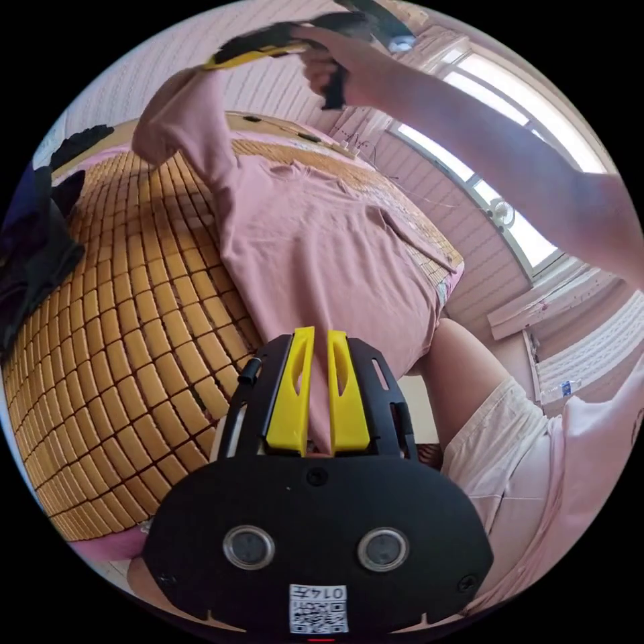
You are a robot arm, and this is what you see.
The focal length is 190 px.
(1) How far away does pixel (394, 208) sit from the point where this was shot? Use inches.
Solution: 29.5
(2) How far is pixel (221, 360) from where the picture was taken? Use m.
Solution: 0.179
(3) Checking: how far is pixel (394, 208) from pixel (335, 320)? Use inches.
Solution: 31.0
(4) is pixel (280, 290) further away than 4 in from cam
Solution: Yes.
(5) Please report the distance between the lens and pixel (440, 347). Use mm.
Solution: 396
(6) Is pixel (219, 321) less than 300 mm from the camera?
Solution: Yes.
